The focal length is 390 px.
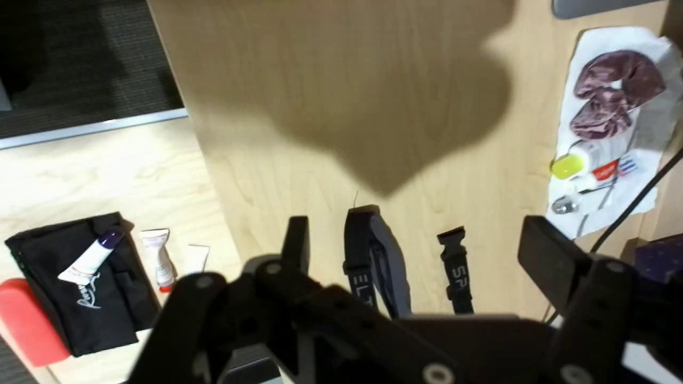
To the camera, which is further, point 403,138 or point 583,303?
point 403,138

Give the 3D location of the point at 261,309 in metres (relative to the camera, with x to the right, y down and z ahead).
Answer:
(-0.024, 0.034, 0.113)

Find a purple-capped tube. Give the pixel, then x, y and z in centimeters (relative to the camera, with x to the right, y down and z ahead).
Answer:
[92,259], at (-26.4, 7.0, 41.1)

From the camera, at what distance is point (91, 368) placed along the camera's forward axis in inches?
19.71

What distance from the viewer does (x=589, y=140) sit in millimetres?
457

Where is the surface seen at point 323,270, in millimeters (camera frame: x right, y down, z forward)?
(-23, 87, 443)

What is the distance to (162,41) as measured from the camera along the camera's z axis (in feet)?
0.977

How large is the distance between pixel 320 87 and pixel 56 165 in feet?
0.888

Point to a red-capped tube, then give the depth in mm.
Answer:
[159,259], 445 mm

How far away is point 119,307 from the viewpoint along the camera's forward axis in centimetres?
45.4

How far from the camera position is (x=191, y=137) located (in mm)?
407

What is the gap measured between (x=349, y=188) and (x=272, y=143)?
94 mm

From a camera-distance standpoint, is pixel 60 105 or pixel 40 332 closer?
pixel 40 332

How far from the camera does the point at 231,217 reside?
379mm

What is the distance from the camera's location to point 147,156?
1.322 ft

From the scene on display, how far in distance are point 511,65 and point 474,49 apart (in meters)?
0.048

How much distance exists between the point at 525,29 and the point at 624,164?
24.0cm

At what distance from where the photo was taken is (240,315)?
0.111m

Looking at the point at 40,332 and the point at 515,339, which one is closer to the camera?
the point at 515,339
